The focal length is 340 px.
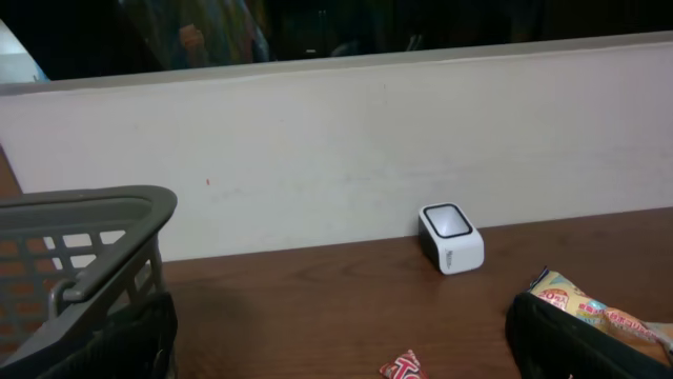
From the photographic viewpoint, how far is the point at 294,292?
591 mm

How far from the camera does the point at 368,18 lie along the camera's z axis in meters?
0.649

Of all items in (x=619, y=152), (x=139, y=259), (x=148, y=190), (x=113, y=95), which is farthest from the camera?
(x=619, y=152)

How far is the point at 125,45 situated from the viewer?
2.082 ft

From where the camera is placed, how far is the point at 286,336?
501mm

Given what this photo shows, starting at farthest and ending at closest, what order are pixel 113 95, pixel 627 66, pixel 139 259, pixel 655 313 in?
1. pixel 627 66
2. pixel 113 95
3. pixel 655 313
4. pixel 139 259

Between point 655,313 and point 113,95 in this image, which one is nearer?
point 655,313

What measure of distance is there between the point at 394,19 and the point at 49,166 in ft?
2.289

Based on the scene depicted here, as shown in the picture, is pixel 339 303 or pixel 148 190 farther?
pixel 339 303

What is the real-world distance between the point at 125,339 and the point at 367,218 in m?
0.650

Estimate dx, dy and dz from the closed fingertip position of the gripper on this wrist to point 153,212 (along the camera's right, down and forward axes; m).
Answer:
(-0.145, -0.016, 0.171)

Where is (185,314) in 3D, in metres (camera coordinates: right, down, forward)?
(-0.252, 0.205, 0.558)

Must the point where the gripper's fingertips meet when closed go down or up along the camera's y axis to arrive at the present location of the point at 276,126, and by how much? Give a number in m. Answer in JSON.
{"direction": "up", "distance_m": 0.149}

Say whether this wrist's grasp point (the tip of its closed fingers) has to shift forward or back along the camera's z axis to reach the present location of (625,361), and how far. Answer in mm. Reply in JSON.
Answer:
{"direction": "back", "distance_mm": 37}

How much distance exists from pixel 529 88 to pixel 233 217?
0.626 meters

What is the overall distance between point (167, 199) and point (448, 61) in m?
0.531

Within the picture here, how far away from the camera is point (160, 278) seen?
0.945 feet

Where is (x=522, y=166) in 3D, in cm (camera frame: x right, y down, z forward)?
(38.0, -4.7, 70.4)

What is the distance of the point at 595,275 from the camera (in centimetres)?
57.8

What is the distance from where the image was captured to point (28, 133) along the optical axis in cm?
59.4

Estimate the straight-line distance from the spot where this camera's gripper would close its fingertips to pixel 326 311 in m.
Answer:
0.478

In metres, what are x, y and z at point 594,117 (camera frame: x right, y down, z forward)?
(0.513, -0.145, 0.678)

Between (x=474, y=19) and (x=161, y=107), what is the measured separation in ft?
2.004

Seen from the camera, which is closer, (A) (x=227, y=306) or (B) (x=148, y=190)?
(B) (x=148, y=190)

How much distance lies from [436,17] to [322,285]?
21.65 inches

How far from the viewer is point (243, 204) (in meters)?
0.680

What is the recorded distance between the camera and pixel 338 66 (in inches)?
23.85
